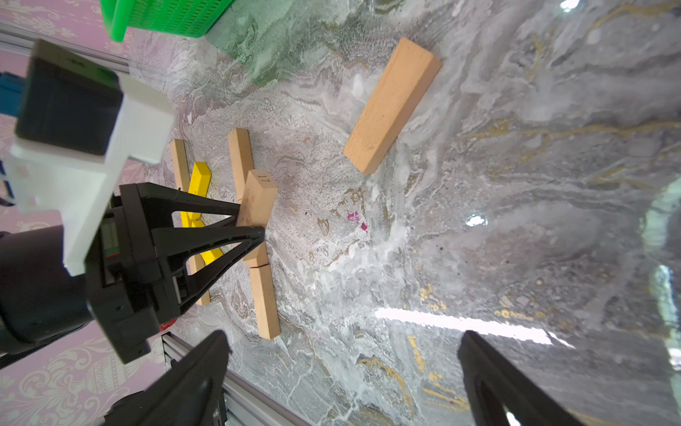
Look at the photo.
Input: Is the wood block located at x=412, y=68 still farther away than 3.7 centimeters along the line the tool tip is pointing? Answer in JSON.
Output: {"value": true}
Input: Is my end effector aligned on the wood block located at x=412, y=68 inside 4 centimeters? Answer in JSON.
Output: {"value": false}
